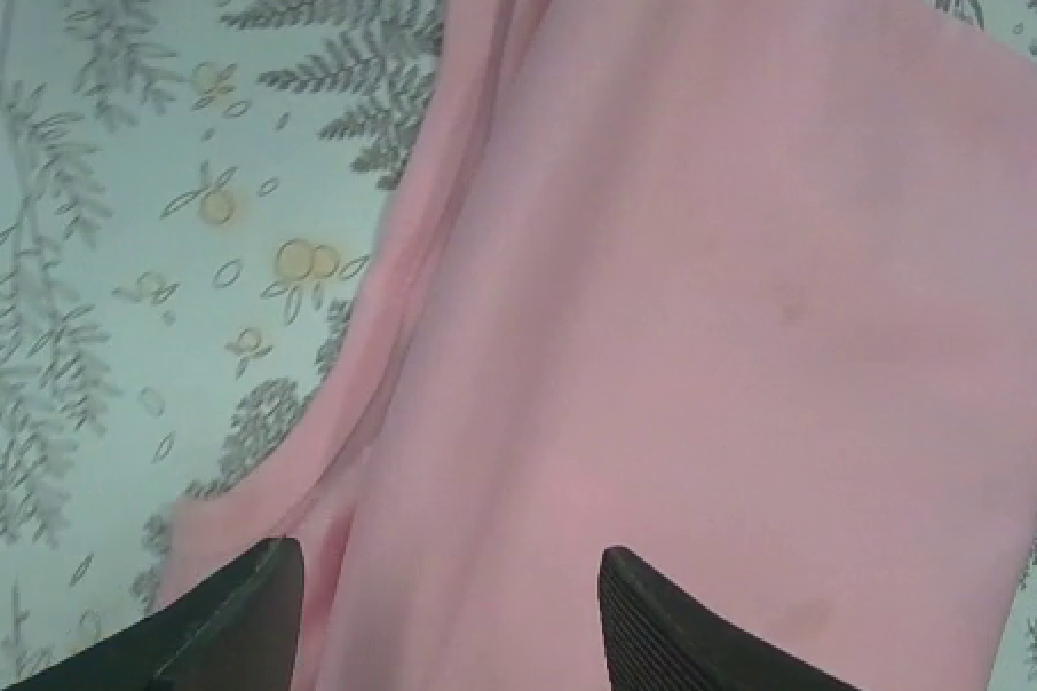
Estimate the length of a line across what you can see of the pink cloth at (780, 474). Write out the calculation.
Real span: about 19.3 cm
Endpoints: (370, 277), (1015, 588)
Span in pixels = sqrt((1015 - 370)^2 + (588 - 277)^2) = 716 px
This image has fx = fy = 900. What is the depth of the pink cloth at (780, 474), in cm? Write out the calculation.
Distance = focal length * real span / span in pixels = 900 * 19.3 / 716 = 24.3 cm
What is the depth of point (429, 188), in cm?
24.5
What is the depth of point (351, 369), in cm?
24.1
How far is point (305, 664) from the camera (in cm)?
22.3
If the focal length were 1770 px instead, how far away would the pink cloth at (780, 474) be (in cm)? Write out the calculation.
Distance = focal length * real span / span in pixels = 1770 * 19.3 / 716 = 47.7 cm
